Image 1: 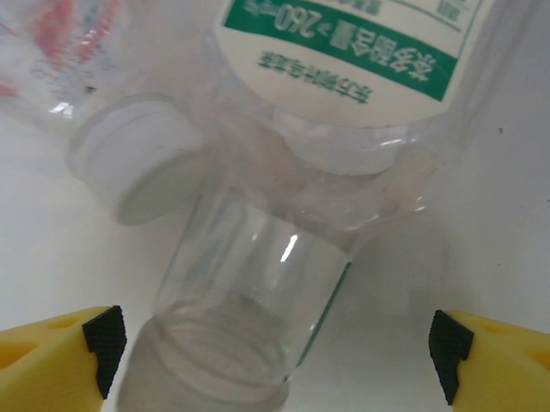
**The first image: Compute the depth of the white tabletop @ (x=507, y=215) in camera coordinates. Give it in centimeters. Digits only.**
10.3

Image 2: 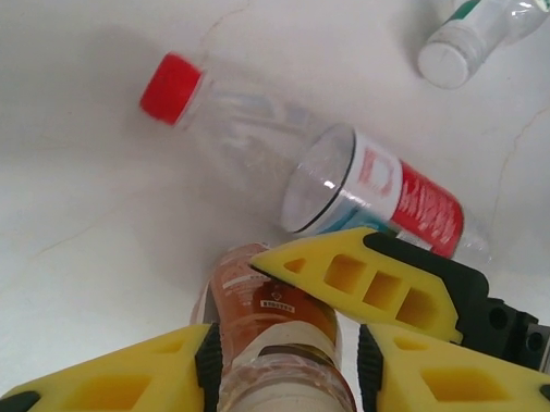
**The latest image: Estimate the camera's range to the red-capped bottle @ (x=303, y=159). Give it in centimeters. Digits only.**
26.9

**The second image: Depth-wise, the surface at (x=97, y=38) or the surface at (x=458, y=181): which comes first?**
surface at (x=97, y=38)

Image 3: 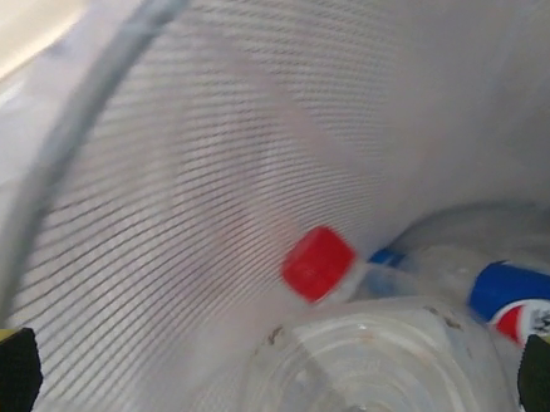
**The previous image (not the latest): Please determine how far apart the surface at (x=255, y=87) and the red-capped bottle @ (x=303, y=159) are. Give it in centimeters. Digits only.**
5.3

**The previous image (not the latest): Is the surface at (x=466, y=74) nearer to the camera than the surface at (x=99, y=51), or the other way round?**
surface at (x=99, y=51)

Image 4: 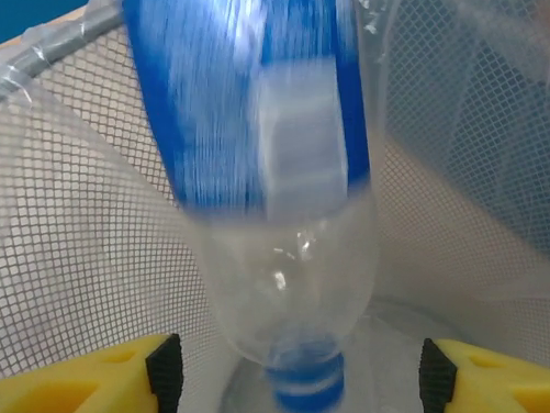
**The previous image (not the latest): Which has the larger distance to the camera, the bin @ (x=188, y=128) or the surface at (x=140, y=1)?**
bin @ (x=188, y=128)

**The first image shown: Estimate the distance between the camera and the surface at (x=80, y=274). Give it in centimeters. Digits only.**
12.7

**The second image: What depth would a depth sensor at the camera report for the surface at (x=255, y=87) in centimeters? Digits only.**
25.6

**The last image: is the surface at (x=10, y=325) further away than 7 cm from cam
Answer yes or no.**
Yes.

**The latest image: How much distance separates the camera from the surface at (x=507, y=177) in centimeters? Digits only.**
18.4

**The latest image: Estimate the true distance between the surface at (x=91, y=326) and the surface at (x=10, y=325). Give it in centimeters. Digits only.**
3.8

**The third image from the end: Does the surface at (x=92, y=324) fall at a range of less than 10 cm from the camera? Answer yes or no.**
No.

